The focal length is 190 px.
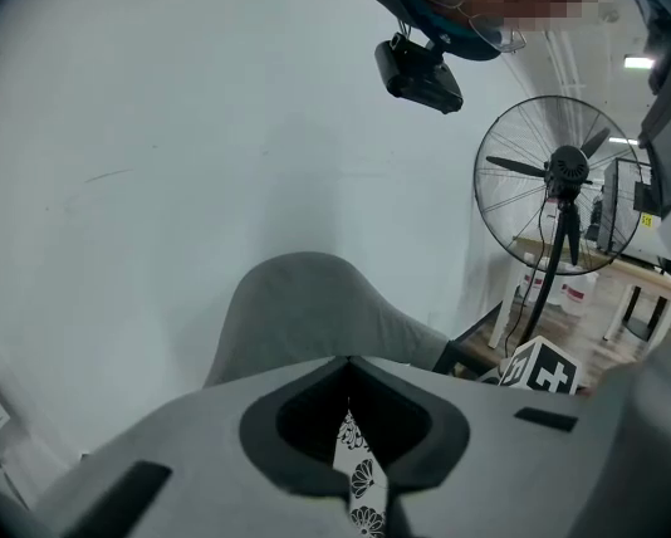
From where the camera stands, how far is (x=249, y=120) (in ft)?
1.061

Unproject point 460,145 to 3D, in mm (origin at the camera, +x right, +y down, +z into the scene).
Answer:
(526, -529, 622)

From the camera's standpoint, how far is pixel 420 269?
2.242 feet

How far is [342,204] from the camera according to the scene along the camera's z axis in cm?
47.4

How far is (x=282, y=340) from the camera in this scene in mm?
365

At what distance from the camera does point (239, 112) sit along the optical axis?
309 millimetres

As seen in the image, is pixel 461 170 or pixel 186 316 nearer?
pixel 186 316

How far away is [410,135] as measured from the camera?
504 millimetres

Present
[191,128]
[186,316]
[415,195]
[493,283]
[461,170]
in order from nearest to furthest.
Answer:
1. [191,128]
2. [186,316]
3. [415,195]
4. [461,170]
5. [493,283]

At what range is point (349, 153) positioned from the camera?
443 mm

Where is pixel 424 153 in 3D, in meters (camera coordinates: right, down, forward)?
(0.299, -0.395, 0.547)

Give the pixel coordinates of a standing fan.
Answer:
(558,170)

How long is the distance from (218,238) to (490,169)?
3.510 feet

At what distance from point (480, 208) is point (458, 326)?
0.702 m

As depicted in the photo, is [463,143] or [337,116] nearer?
[337,116]

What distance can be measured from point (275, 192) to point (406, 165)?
0.412 m

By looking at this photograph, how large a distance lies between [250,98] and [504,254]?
1.682 metres

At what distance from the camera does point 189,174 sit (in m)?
0.307
